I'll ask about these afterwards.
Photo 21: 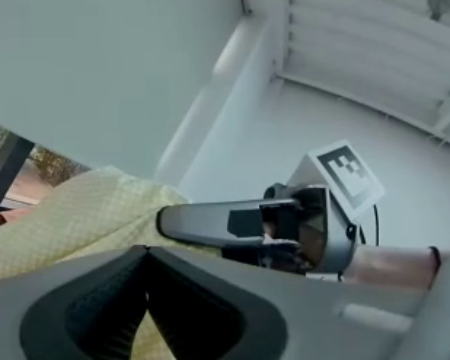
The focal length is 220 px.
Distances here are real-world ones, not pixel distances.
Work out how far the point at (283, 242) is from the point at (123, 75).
0.99 m
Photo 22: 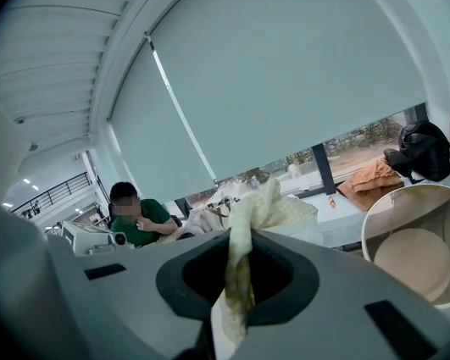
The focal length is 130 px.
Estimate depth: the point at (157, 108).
1.12 m
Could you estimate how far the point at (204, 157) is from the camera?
1.09 m
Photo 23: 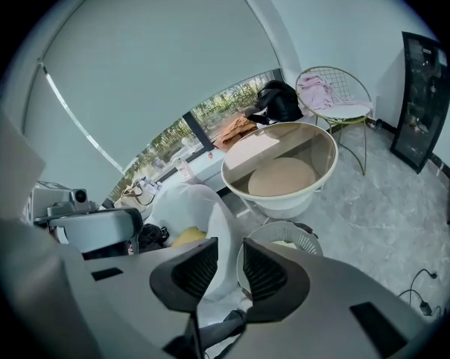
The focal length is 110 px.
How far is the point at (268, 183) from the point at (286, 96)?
0.64 m
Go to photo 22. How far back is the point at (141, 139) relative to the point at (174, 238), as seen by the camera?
0.47 m
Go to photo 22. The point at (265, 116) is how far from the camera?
0.71 m
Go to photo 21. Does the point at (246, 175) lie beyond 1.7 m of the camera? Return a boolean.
true
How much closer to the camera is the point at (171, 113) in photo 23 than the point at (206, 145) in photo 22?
0.25 m
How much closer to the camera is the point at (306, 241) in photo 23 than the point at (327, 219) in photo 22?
0.24 m
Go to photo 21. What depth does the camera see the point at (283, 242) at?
0.17 m
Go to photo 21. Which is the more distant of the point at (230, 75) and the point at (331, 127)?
the point at (331, 127)
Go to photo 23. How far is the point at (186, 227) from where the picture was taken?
0.84 m
